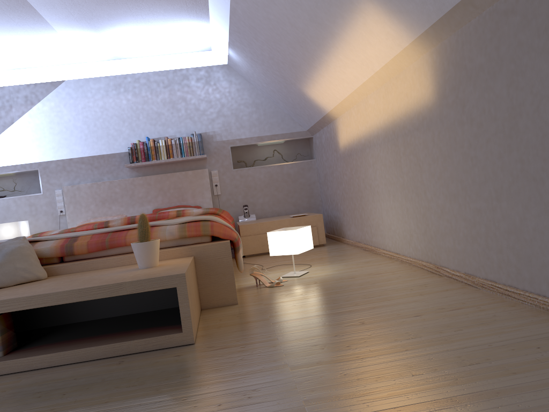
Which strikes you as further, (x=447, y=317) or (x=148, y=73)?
(x=148, y=73)

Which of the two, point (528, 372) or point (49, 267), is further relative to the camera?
point (49, 267)

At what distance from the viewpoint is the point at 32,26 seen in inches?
169

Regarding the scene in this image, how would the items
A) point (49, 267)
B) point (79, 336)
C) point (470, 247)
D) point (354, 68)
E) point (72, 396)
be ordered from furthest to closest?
point (354, 68), point (49, 267), point (470, 247), point (79, 336), point (72, 396)

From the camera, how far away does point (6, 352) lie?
80.2 inches

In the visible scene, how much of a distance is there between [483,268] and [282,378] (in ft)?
4.20

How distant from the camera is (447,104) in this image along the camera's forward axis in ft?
7.96

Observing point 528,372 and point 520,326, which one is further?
point 520,326

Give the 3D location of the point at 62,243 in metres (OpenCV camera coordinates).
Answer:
(-1.20, 0.21, 2.70)

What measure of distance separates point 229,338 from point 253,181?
12.4ft

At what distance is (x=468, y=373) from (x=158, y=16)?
416cm

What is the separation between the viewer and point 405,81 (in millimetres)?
2901

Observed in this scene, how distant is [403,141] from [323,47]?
0.95 m

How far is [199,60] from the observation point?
563 cm

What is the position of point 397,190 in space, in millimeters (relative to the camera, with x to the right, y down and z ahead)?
(846, -109, 3270)

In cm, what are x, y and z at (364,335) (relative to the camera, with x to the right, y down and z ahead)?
(35, 50, 183)

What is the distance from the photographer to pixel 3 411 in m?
1.55

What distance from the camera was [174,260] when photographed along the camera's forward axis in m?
2.55

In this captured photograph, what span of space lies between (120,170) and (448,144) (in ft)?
13.4

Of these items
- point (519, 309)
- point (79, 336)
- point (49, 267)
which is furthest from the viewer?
point (49, 267)

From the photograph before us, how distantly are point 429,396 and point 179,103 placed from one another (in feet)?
16.1

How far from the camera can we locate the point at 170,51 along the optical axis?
547cm

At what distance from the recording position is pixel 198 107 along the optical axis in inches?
222
